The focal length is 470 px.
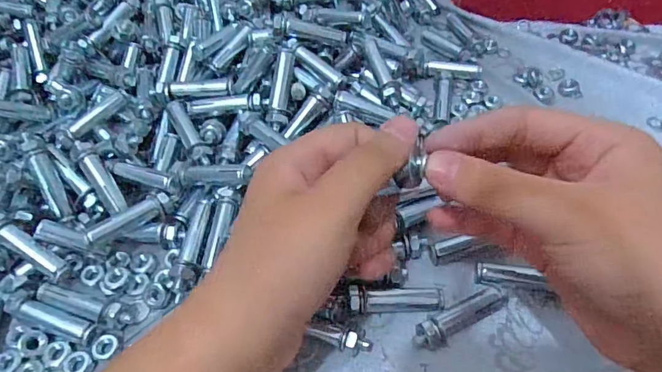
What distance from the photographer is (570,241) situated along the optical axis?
6.30 inches

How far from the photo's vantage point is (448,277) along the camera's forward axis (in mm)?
262

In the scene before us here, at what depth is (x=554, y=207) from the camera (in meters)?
0.163

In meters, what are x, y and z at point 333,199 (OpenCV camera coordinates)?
(0.001, 0.005, 0.180)

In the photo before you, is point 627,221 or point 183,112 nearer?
point 627,221

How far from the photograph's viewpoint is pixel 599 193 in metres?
0.157

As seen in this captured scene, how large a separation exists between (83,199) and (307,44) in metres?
0.175

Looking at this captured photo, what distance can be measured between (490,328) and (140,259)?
0.198m

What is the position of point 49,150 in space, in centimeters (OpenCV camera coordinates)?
(-16.7, -2.1, 27.8)

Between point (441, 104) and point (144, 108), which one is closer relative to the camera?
point (144, 108)

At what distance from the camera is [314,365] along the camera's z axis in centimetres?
23.5

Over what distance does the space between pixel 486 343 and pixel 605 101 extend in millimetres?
218

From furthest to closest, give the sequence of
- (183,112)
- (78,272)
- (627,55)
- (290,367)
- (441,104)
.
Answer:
(627,55), (441,104), (183,112), (78,272), (290,367)

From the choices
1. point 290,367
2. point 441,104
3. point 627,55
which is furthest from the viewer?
point 627,55

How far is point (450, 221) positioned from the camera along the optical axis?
205 millimetres

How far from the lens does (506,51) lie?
388 mm

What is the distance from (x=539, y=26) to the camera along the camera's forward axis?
0.406 metres

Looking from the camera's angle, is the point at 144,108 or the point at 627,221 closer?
the point at 627,221

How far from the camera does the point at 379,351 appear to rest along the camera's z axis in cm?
23.8

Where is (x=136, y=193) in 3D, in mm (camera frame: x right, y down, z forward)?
(-119, 5, 286)

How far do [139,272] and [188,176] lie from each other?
6.2 centimetres

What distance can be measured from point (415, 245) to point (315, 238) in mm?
104

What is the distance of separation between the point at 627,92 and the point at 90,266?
1.268 ft
